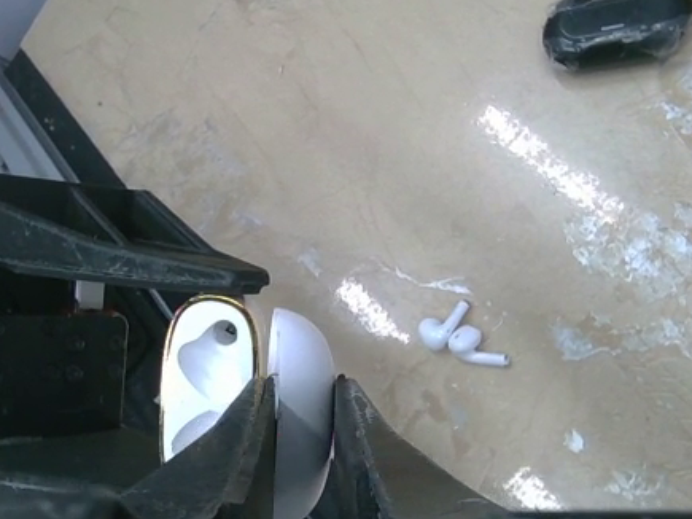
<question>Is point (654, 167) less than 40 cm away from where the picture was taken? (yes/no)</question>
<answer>Yes</answer>
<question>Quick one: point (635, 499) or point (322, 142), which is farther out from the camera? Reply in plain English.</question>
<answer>For point (322, 142) versus point (635, 499), the deeper object is point (322, 142).</answer>
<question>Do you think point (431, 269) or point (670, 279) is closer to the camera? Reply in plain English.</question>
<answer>Of point (431, 269) and point (670, 279), nearest the camera position is point (670, 279).</answer>
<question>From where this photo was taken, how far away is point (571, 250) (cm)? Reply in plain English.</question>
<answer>In this image, the depth of point (571, 250) is roughly 32.0 cm.</answer>
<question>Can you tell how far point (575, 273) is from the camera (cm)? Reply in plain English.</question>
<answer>In this image, the depth of point (575, 273) is roughly 31.7 cm.</answer>
